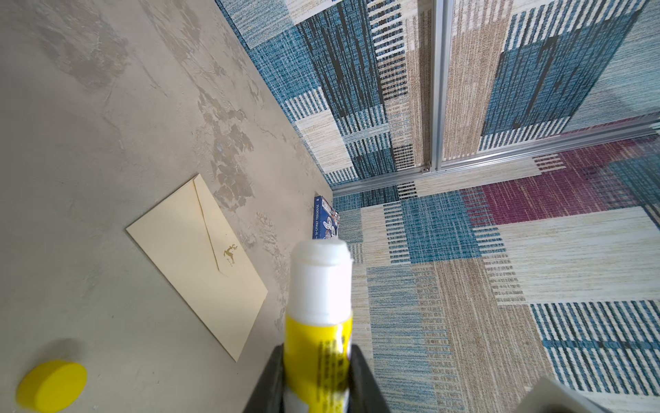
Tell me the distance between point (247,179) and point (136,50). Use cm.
Just about 20.9 centimetres.
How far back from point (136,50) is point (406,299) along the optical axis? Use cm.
Just about 42.9 centimetres.
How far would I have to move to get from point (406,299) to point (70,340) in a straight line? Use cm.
Best guess: 70.8 centimetres.
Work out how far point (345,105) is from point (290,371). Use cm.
Roughly 63.6 centimetres.
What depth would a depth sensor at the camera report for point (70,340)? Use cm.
17.4 centimetres, roughly.
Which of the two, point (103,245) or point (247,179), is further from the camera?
Point (247,179) is the farther one.
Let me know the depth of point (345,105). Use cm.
Its depth is about 63.4 centimetres.
